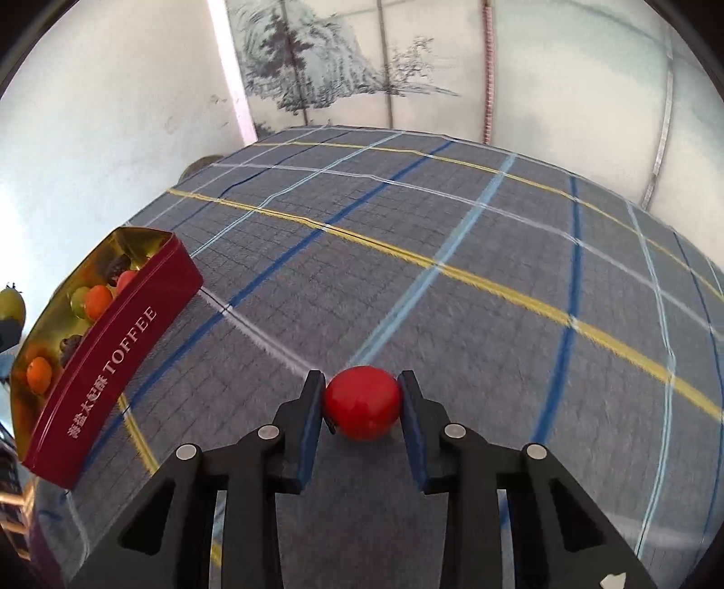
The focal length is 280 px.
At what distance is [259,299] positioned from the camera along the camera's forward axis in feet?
0.61

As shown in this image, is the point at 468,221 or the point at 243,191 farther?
the point at 243,191

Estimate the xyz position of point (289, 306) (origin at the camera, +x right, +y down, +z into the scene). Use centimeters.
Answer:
(-4.6, 0.0, 17.9)

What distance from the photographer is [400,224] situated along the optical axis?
22.8cm

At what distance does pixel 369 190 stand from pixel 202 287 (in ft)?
0.63

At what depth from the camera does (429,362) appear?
14.2 cm

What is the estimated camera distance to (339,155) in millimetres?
369

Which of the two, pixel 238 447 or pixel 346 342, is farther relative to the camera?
pixel 346 342

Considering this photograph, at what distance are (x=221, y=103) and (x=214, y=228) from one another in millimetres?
1658

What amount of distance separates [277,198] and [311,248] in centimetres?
11.8

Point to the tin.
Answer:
[113, 354]

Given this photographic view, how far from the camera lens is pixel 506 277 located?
0.18 metres

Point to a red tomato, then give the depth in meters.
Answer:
(362, 403), 0.101 meters

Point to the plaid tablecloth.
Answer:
[452,227]

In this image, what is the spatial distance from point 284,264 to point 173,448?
15.4 centimetres

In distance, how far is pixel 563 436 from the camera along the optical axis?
10.1cm

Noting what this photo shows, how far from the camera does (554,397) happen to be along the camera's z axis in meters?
0.12

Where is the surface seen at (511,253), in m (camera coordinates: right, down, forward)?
(0.118, -0.042, 0.191)

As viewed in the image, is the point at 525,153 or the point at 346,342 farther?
the point at 525,153

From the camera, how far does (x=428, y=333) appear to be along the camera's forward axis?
15.4 centimetres
